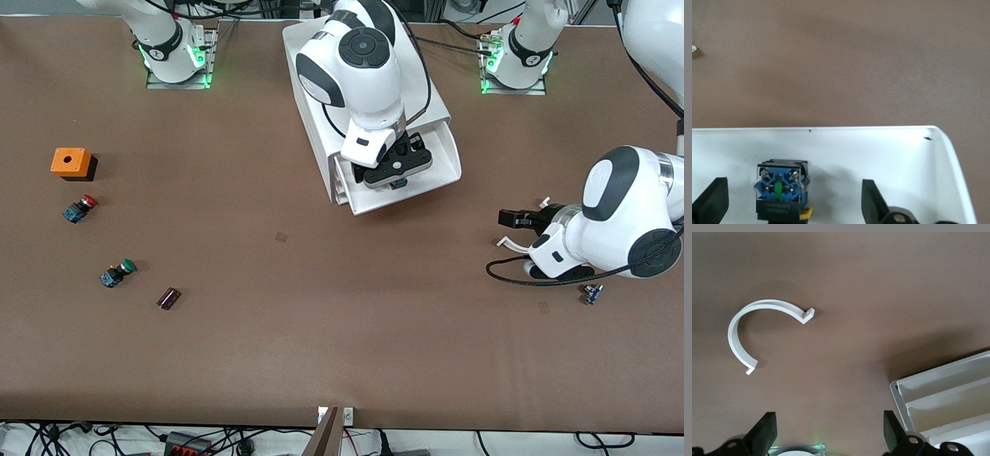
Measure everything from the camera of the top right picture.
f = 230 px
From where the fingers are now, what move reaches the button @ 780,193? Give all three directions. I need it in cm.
Left by 1.2 centimeters, down by 0.9 centimeters, forward by 0.3 centimeters
